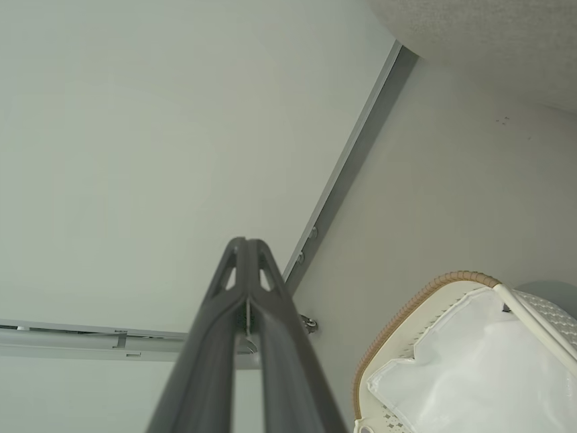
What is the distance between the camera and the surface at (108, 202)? 0.698 metres
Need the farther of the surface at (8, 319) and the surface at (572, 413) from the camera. the surface at (8, 319)
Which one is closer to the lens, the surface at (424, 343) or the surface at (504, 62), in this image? the surface at (504, 62)
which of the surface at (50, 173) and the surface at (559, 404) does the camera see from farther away the surface at (50, 173)
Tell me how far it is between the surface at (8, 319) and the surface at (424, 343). 0.994 metres
